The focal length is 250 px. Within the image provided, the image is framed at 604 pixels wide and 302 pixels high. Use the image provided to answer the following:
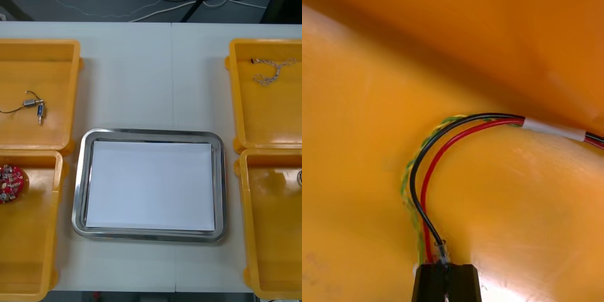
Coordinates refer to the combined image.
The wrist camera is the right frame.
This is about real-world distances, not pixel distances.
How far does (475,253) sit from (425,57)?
0.084 m

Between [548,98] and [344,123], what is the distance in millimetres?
78

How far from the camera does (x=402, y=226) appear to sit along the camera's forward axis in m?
0.104

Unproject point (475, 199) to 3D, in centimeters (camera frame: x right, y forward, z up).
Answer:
(0.9, 10.3, -2.0)

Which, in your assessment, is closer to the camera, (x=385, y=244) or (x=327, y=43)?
(x=327, y=43)

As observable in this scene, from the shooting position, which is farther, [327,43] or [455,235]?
[455,235]

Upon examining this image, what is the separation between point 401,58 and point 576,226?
10.1 centimetres

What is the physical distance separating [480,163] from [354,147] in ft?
0.163

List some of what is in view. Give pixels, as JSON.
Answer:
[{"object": "cable", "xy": [428, 171]}]

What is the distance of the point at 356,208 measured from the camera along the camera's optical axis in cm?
10.0

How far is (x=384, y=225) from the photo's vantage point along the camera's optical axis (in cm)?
10.3

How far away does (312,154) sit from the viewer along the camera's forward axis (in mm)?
94

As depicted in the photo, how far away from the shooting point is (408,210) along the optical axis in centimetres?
10.2

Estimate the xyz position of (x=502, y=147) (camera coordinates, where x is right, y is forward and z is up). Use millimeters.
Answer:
(19, 99, 2)

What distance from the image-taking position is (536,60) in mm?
92

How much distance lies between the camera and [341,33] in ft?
0.277

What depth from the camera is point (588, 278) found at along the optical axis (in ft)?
0.386
